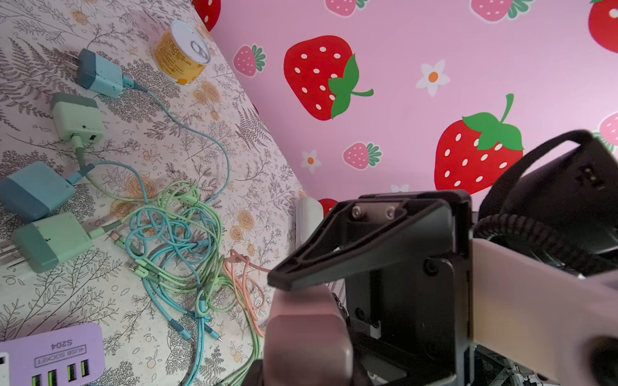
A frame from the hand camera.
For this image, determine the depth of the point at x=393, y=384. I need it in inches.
Approximately 4.4 inches.
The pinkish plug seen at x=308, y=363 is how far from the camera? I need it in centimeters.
Approximately 7.5 centimeters.
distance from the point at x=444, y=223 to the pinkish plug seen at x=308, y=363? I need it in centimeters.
Approximately 8.2 centimeters.
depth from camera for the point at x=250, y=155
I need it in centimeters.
Approximately 60.1 centimeters.
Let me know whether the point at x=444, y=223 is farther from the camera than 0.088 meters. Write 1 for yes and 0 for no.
1
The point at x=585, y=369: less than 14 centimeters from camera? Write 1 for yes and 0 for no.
1
